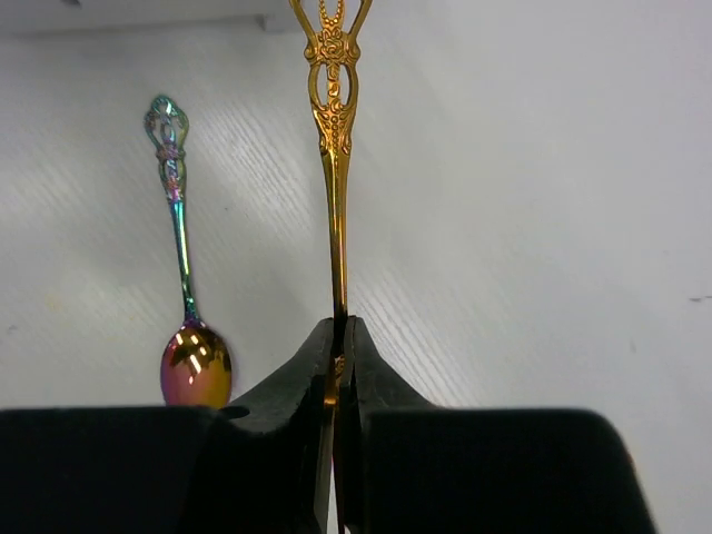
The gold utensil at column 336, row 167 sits 5.3 in from the camera.
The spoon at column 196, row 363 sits 8.4 in from the camera.
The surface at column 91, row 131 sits 8.5 in from the camera.
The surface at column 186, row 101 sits 8.8 in from the camera.
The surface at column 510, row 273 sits 9.9 in from the camera.
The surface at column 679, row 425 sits 10.7 in from the camera.
